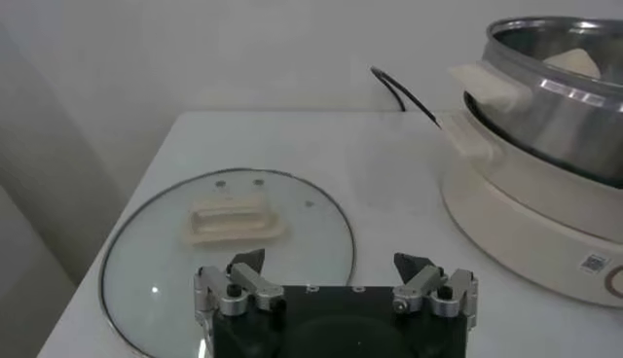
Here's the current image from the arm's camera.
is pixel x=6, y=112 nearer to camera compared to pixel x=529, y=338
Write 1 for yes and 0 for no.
0
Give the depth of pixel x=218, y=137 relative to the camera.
56.2 cm
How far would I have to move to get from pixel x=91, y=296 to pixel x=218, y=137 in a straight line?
31.3 cm
